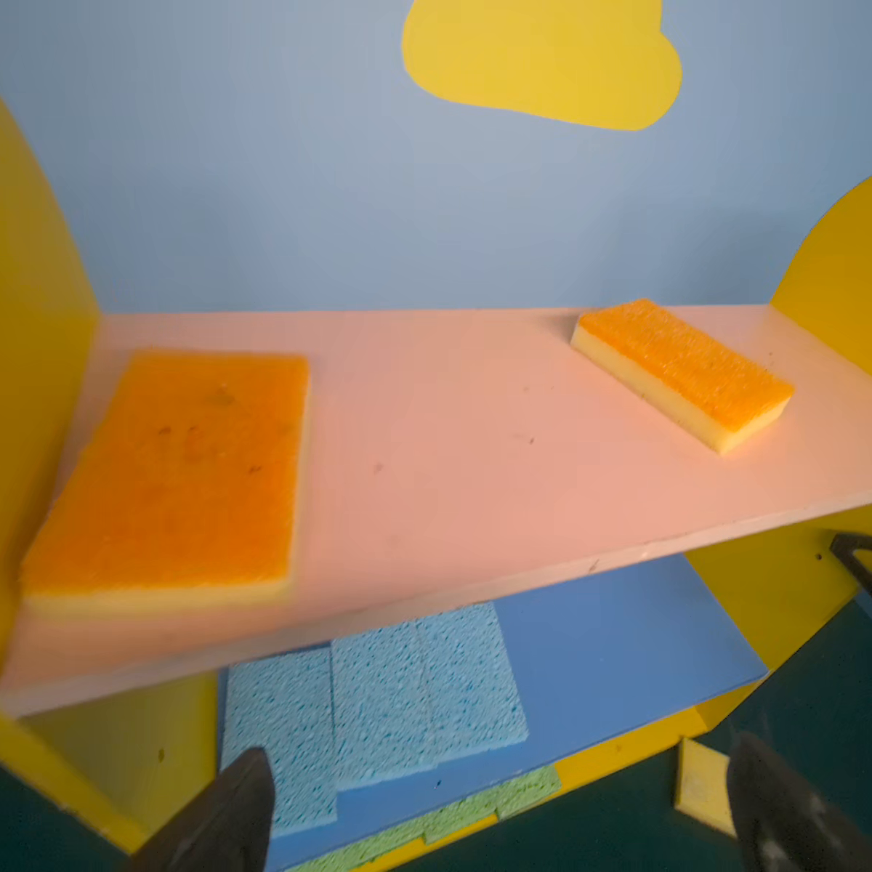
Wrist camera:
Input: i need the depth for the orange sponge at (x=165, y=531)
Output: approximately 14.5 centimeters
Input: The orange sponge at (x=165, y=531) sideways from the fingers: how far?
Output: left by 9.6 centimeters
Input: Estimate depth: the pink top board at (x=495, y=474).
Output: approximately 21.6 centimeters
